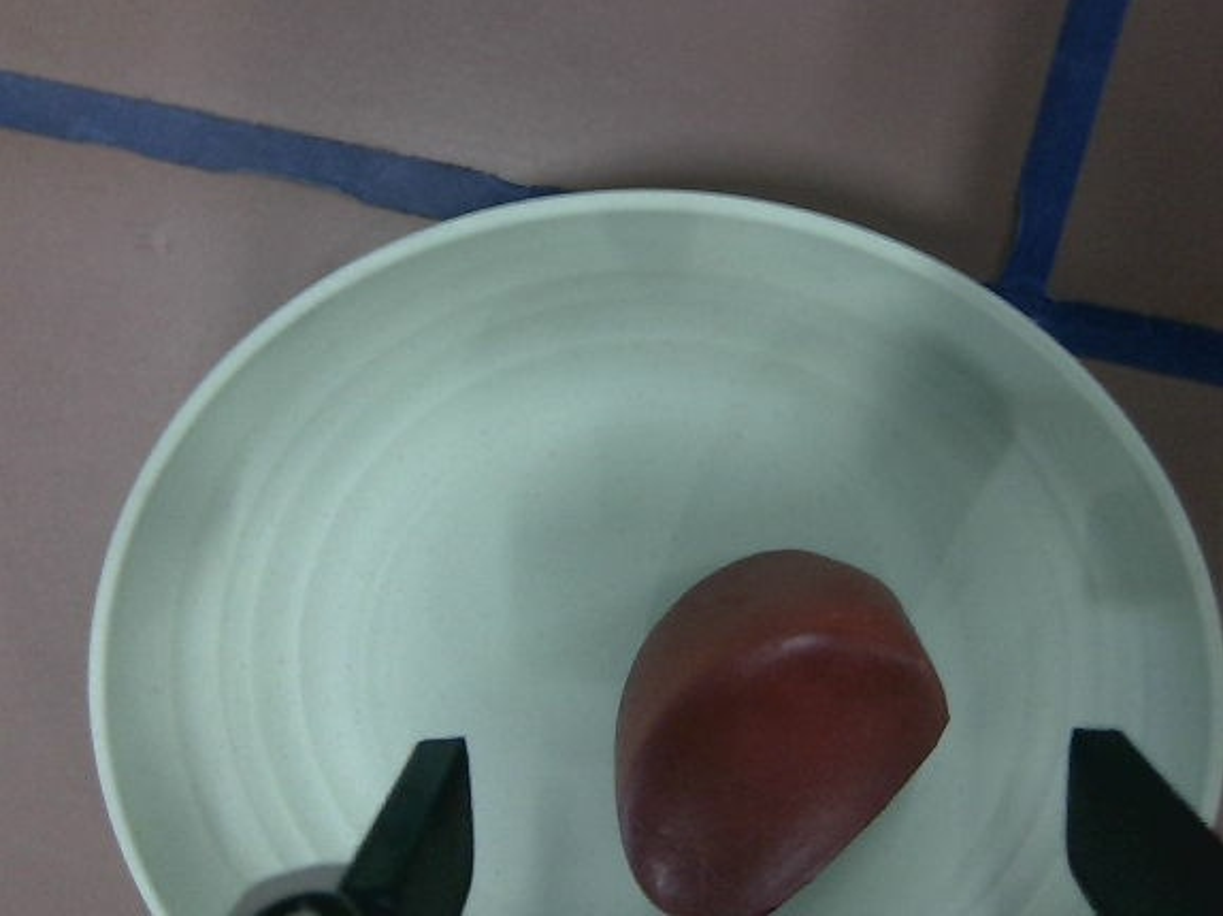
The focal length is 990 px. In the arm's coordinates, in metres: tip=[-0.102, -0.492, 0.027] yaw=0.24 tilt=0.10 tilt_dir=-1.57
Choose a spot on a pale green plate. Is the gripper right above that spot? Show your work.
Pale green plate: pixel (420, 516)
Going straight down, the gripper lands at: (762, 762)
Error right in the image ≈ -0.062 m
Error up in the image ≈ 0.033 m
Image right, in the arm's axes = (cos(yaw), sin(yaw)) = (cos(0.24), sin(0.24)) = (0.971, 0.238)
Image up, in the arm's axes = (-sin(yaw), cos(yaw)) = (-0.238, 0.971)
Move = error right × image right + error up × image up = -0.062 × (0.971, 0.238) + 0.033 × (-0.238, 0.971) = (-0.068, 0.017) m
Target = tip + move = (-0.102, -0.492) + (-0.068, 0.017) = (-0.170, -0.475) m
Length of the move = √((-0.068)² + 0.017²) = 0.070 m
Lined up (within 0.02 m)? 0.070 ≥ 0.02, so no
